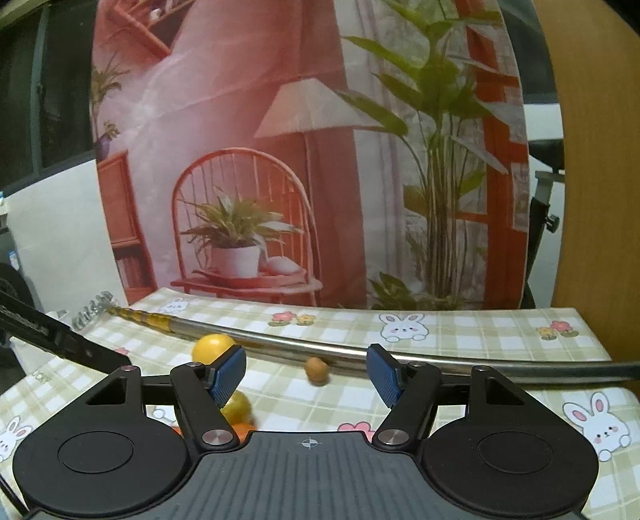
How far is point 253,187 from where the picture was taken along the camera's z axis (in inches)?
26.67

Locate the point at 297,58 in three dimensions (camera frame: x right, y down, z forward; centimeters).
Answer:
(-2.2, -48.7, 52.5)

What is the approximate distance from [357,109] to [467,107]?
23.4cm

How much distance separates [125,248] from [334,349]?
2.783 ft

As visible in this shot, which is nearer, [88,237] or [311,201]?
[311,201]

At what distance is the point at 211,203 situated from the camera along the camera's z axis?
2.374ft

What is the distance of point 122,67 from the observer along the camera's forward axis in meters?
0.633

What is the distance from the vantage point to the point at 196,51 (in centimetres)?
56.8

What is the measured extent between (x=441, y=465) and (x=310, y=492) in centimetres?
2.5

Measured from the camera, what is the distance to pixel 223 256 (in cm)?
77.6

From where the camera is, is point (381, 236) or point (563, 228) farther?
point (381, 236)

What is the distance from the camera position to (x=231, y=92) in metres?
0.595

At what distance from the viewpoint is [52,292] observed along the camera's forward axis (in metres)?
1.149

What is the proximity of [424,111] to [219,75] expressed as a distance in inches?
19.11

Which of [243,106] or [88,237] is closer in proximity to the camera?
[243,106]

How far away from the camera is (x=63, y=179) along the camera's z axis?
1.043 metres

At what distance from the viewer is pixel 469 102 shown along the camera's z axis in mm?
468

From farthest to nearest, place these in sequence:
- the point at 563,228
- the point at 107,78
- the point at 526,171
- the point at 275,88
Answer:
the point at 107,78 → the point at 275,88 → the point at 526,171 → the point at 563,228

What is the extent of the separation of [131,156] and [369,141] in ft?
2.246

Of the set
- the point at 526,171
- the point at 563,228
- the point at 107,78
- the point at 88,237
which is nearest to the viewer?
the point at 563,228

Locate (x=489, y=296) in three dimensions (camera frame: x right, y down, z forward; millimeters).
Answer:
(418, 36, 599)

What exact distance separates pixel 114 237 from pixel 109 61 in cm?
63.8

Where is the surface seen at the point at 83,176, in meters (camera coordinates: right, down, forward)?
(-1.079, -0.502, 1.084)
